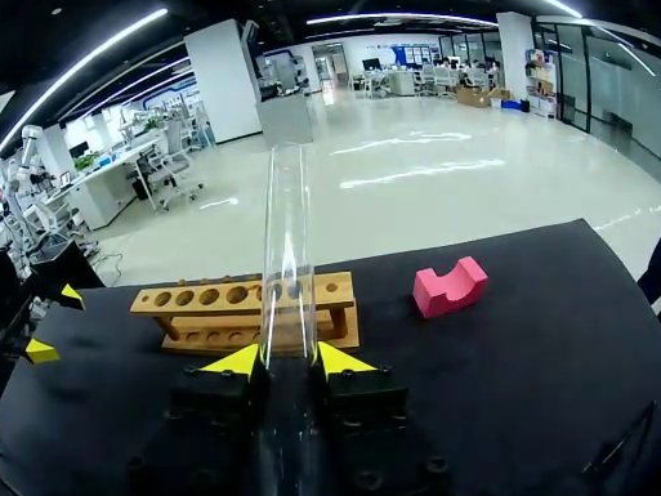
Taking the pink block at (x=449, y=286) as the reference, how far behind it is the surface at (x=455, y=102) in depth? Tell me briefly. By about 15.4 feet.
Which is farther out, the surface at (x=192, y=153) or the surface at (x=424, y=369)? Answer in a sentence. The surface at (x=192, y=153) lies farther out.
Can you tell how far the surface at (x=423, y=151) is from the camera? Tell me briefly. Depth: 9.5 feet.
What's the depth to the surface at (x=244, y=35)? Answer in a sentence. The camera is 11.9 feet from the surface at (x=244, y=35).
